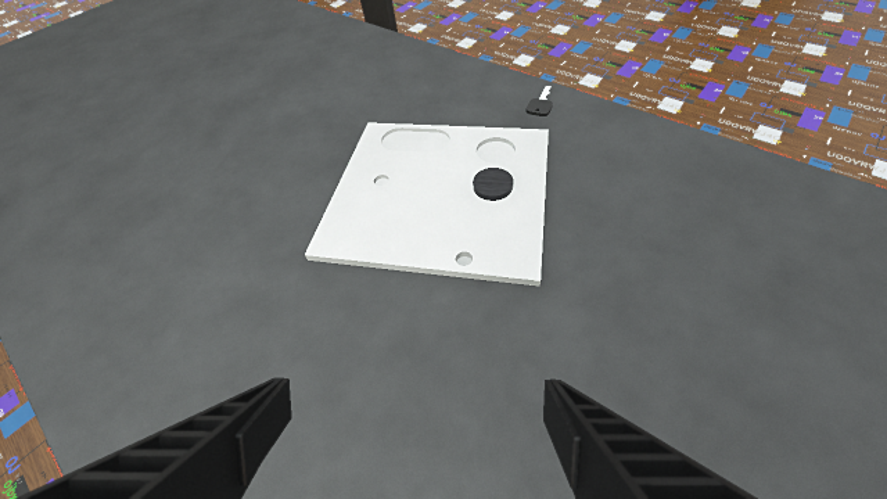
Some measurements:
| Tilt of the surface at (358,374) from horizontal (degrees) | 0 |
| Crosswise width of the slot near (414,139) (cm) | 4 |
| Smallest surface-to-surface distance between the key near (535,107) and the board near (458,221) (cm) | 3 |
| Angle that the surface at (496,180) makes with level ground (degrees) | 0 |
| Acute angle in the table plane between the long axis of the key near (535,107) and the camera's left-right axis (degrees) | 65 |
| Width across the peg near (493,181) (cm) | 4 |
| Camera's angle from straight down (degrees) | 36 |
